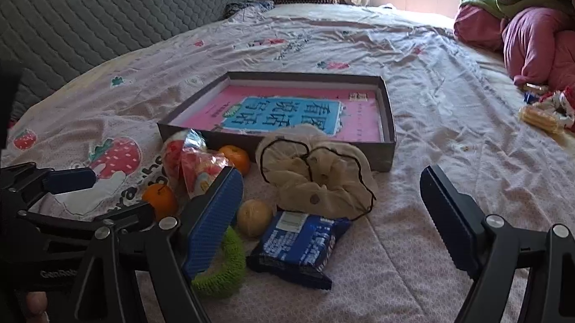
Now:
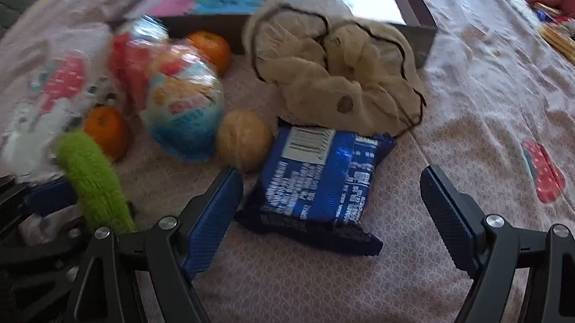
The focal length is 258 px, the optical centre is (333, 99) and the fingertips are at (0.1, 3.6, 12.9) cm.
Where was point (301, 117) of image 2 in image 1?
[289, 205]
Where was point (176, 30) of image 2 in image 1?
[212, 141]
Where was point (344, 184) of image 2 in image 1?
[309, 244]
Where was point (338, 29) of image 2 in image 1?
[315, 151]
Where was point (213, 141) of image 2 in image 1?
[235, 216]
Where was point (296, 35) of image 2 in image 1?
[288, 155]
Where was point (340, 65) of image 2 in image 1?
[318, 173]
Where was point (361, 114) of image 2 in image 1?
[327, 205]
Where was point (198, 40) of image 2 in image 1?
[227, 151]
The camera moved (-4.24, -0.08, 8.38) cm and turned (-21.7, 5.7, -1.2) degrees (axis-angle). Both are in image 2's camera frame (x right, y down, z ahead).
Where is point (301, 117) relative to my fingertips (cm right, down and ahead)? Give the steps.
Same point in image 1: (289, 205)
Lens distortion: too large to triangulate
Depth ≈ 13.1 cm
Right of the camera = (x - centre x) × depth / focal length = (301 - 333) × 13.1 / 258 = -1.6 cm
Down from the camera = (y - centre y) × depth / focal length = (117 - 99) × 13.1 / 258 = 0.9 cm
From the fingertips = (right, down, depth) - fingertips = (-1.6, 0.9, 13.1) - (0.1, 3.6, 12.9) = (-1.7, -2.7, 0.2) cm
Is that point where the fingertips would close? no
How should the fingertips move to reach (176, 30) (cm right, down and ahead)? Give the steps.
Same point in image 1: (212, 141)
Lens distortion: too large to triangulate
Depth ≈ 17.7 cm
Right of the camera ≈ -12.7 cm
Down from the camera ≈ -5.6 cm
From the fingertips = (right, down, depth) - fingertips = (-12.7, -5.6, 17.7) - (0.1, 3.6, 12.9) = (-12.8, -9.2, 4.8) cm
Is that point where the fingertips would close? no
